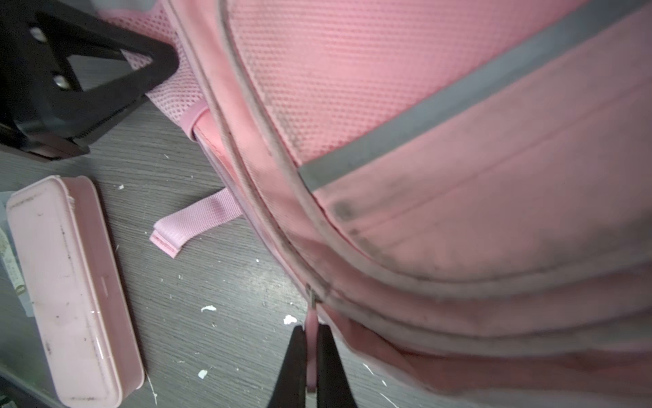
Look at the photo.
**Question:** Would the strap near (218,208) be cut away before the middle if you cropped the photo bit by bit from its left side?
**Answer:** yes

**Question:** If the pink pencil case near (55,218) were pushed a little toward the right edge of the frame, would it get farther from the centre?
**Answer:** no

